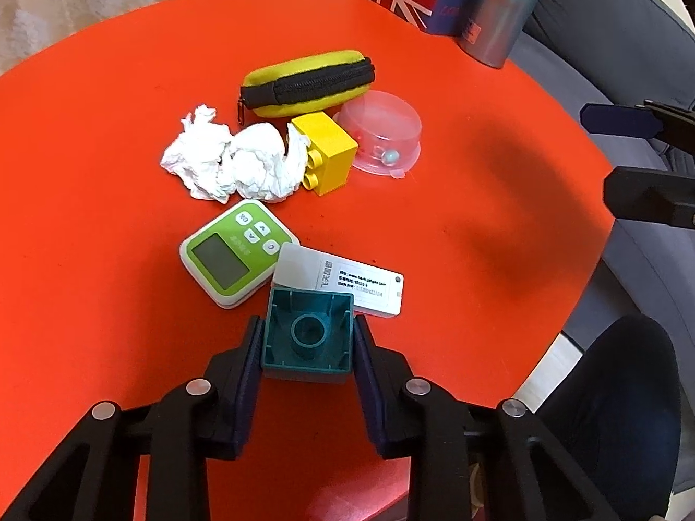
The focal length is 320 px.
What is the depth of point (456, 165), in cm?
19.9
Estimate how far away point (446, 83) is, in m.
0.256
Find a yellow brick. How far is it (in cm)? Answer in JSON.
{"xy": [323, 150], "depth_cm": 14.6}
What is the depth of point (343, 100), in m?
0.157
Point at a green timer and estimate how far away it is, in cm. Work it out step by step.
Position in the image: (238, 253)
Edge pixels: (199, 284), (276, 218)
Apparent size = √((276 − 199)² + (284 − 218)²) = 101 px
Real size ≈ 4.8 cm
Distance = focal length × real size / apparent size = 320 × 4.8 / 101 = 15.2 cm
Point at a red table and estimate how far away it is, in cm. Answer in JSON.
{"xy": [44, 233], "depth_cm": 13.9}
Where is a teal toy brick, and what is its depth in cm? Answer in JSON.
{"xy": [309, 336], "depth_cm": 11.8}
